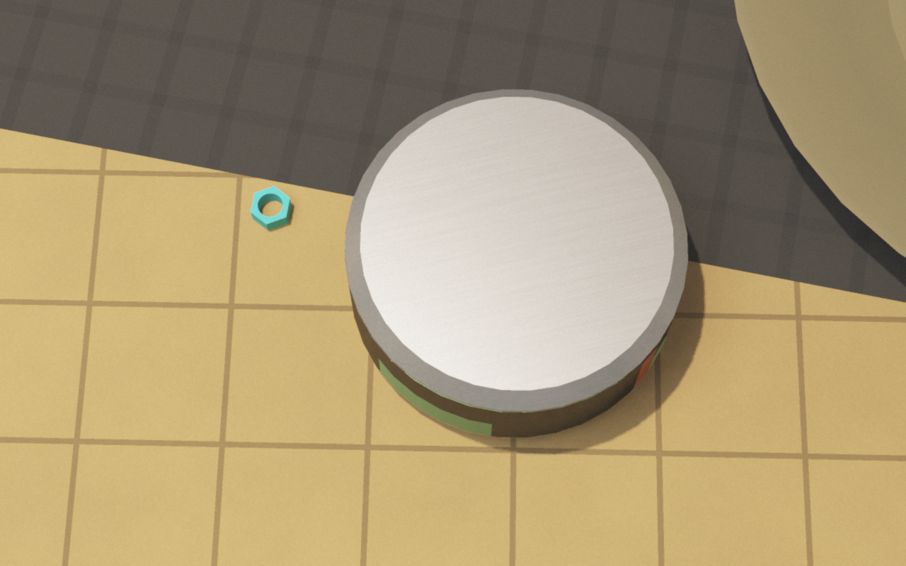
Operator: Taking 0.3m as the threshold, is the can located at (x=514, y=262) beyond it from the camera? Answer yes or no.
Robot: yes
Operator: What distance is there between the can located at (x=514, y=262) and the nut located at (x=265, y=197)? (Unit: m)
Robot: 0.08m
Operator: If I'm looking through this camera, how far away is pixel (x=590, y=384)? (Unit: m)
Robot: 0.41m
